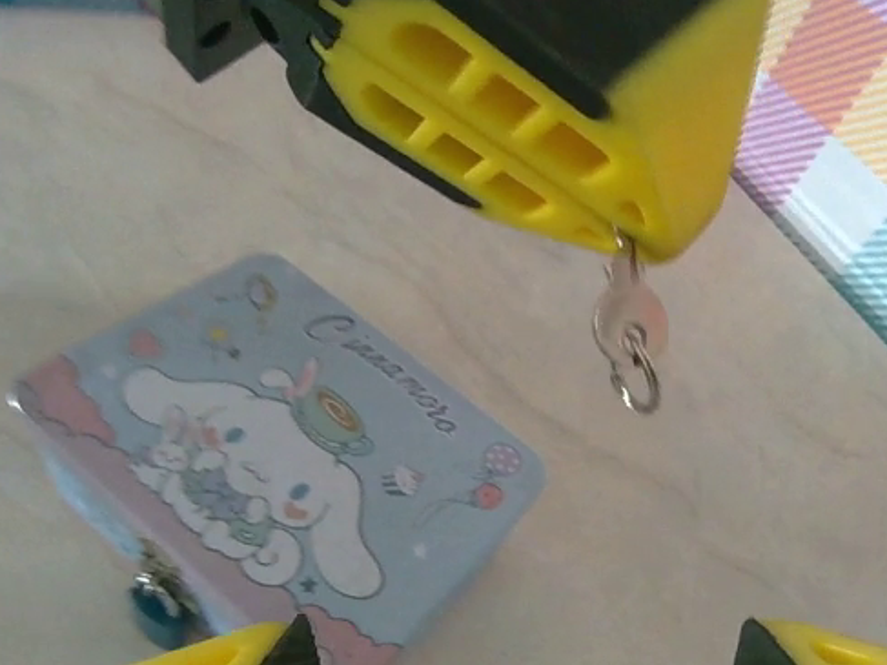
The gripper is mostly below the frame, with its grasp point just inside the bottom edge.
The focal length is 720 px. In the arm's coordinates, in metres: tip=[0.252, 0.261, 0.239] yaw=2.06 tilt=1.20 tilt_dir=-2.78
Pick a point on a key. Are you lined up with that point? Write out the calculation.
Key: pixel (629, 316)
Where the gripper would land if lowered straight down: below the picture
Offset right in the picture ≈ 0.012 m
Offset up in the picture ≈ 0.049 m
Picture right, in the arm's axes = (cos(yaw), sin(yaw)) = (cos(2.06), sin(2.06)) = (-0.470, 0.883)
Picture up, in the arm's axes = (-sin(yaw), cos(yaw)) = (-0.883, -0.470)
Move = offset right · picture right + offset up · picture up = 0.012 · (-0.470, 0.883) + 0.049 · (-0.883, -0.470) = (-0.049, -0.012) m
Goal = tip + move = (0.252, 0.261) + (-0.049, -0.012) = (0.203, 0.249) m
Length of the move = √((-0.049)² + (-0.012)²) = 0.050 m
Lined up (within 0.02 m)? 0.050 ≥ 0.02, so no
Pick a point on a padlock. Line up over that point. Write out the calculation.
Padlock: pixel (163, 603)
Where the gripper would land if lowered straight down: below the picture
Offset right in the picture ≈ -0.079 m
Offset up in the picture ≈ 0.081 m
Picture right, in the arm's axes = (cos(yaw), sin(yaw)) = (cos(2.06), sin(2.06)) = (-0.470, 0.883)
Picture up, in the arm's axes = (-sin(yaw), cos(yaw)) = (-0.883, -0.470)
Move = offset right · picture right + offset up · picture up = -0.079 · (-0.470, 0.883) + 0.081 · (-0.883, -0.470) = (-0.034, -0.108) m
Goal = tip + move = (0.252, 0.261) + (-0.034, -0.108) = (0.218, 0.153) m
Length of the move = √((-0.034)² + (-0.108)²) = 0.113 m
Lined up before moving (within 0.02 m)? 0.113 ≥ 0.02, so no
